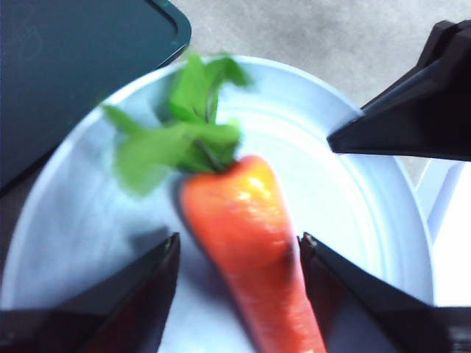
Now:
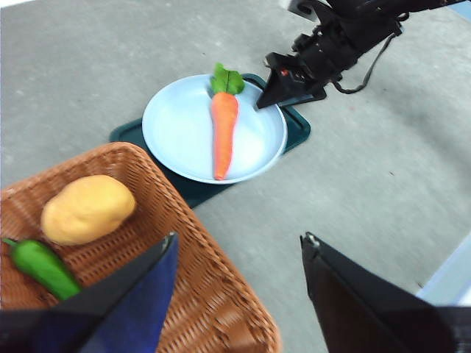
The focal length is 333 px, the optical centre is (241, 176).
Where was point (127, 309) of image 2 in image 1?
on the gripper
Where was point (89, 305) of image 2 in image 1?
on the gripper
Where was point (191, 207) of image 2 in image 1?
out of view
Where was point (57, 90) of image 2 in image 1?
out of view
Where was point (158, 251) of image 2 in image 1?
on the gripper
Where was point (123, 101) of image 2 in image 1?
out of view
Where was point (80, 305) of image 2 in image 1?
on the gripper
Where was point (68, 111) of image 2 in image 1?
out of view
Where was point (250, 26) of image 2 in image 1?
out of view
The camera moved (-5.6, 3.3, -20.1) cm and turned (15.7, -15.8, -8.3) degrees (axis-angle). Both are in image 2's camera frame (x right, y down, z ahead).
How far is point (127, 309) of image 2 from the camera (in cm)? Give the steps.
In image 1: it moves with the camera, so can't triangulate
Estimated depth ≈ 8.6 cm
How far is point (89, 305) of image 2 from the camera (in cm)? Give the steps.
In image 1: it moves with the camera, so can't triangulate
Estimated depth ≈ 8.0 cm
